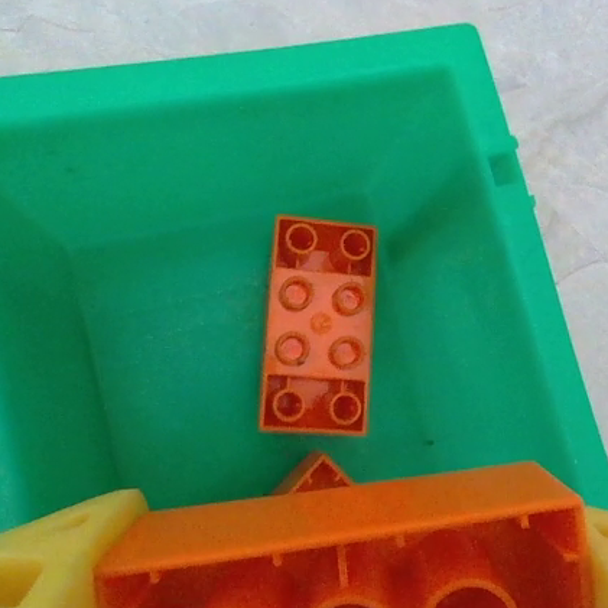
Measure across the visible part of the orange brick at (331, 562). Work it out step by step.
Actual size ≈ 6.0 cm
Edge pixels: (101, 562), (591, 562)
Apparent size = 591 − 101 = 490 px
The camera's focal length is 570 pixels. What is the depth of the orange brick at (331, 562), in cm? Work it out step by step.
Distance from the camera = focal length × actual size ÷ apparent size = 570 × 6.0 ÷ 490 = 7.0 cm
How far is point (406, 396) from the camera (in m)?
0.189
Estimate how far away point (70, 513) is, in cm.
8.1
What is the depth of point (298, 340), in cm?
16.5
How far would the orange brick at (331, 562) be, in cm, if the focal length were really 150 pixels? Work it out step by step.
Distance from the camera = focal length × actual size ÷ apparent size = 150 × 6.0 ÷ 490 = 1.8 cm
